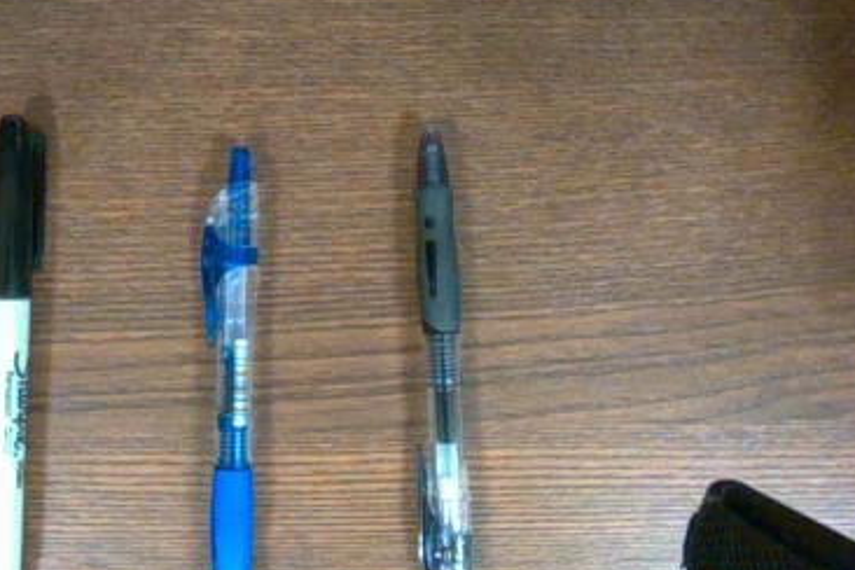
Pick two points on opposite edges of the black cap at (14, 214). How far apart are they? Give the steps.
Real span ≈ 5.0 cm
Edges: (14, 115), (14, 297)
Span in pixels = 297 − 115 = 182 px
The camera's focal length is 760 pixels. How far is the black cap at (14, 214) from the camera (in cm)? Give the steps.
Depth = focal length × real span ÷ span in pixels = 760 × 5.0 ÷ 182 = 20.9 cm
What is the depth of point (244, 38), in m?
0.22
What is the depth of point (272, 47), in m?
0.22
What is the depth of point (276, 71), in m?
0.22
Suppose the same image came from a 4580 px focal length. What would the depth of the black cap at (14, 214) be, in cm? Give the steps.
Depth = focal length × real span ÷ span in pixels = 4580 × 5.0 ÷ 182 = 125.8 cm
